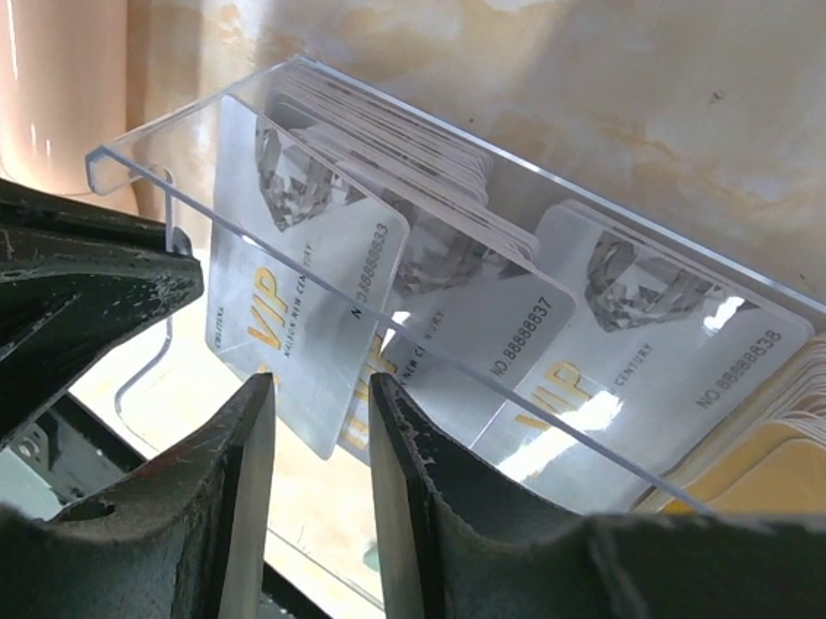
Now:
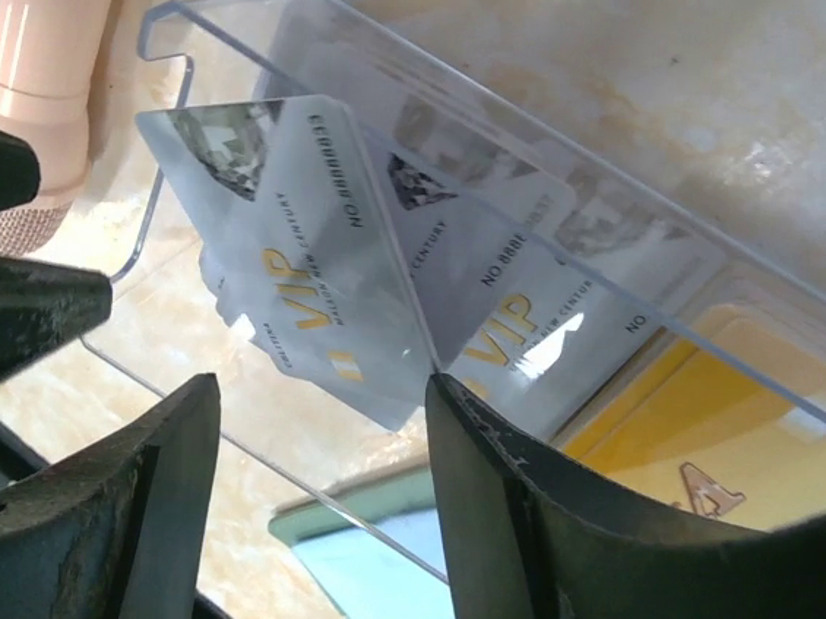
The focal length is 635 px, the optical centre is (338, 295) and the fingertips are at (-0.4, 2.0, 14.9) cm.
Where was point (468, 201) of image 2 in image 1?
[462, 295]
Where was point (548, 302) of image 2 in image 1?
[600, 371]
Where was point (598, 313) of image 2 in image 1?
[661, 385]
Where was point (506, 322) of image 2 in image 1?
[552, 389]
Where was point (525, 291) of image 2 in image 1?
[571, 359]
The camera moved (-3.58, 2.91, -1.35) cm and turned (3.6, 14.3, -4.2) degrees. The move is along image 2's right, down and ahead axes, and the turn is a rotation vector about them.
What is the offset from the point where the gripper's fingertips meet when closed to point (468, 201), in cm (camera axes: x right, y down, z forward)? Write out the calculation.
In image 1: (462, 295)
Lens distortion: small
Without the rotation = (462, 295) rotated by (-3.6, -14.3, 4.2) degrees = (300, 338)
Shift in x = 300 − 468 = -168 px
Pixels from centre = 300 − 338 = -38 px
Depth = (focal length × move right − pixels from centre × move ahead) / shift = (635 × (-3.58) − (-38) × (-1.35)) / (-168) = (-2273.3 − 51.3) / (-168) = -2324.6 / (-168) = 13.8 cm
Right of the camera = (x − centre x) × depth / focal length = (468 − 338) × 13.8 / 635 = 2.8 cm
Down from the camera = (y − centre y) × depth / focal length = (201 − 295) × 13.8 / 635 = -2.0 cm
Offset = (right, down, depth) − fingertips = (2.8, -2.0, 13.8) − (-0.4, 2.0, 14.9) = (3.2, -4.0, -1.1) cm
Between the fingers? no
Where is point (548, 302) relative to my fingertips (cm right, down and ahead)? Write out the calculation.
In image 1: (600, 371)
Lens distortion: small
Without the rotation = (600, 371) rotated by (-3.6, -14.3, 4.2) degrees = (423, 418)
Shift in x = 423 − 548 = -125 px
Pixels from centre = 423 − 338 = 85 px
Depth = (focal length × move right − pixels from centre × move ahead) / shift = (635 × (-3.58) − 85 × (-1.35)) / (-125) = (-2273.3 − (-114.75)) / (-125) = -2158.55 / (-125) = 17.3 cm
Right of the camera = (x − centre x) × depth / focal length = (548 − 338) × 17.3 / 635 = 5.7 cm
Down from the camera = (y − centre y) × depth / focal length = (302 − 295) × 17.3 / 635 = 0.2 cm
Offset = (right, down, depth) − fingertips = (5.7, 0.2, 17.3) − (-0.4, 2.0, 14.9) = (6.1, -1.8, 2.4) cm
Between the fingers? no
